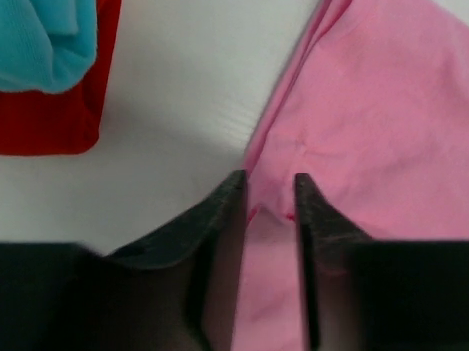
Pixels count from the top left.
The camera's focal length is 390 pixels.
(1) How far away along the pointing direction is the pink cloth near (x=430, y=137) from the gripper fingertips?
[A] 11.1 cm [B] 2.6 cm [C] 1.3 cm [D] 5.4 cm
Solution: D
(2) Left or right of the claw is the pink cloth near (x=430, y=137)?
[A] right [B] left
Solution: A
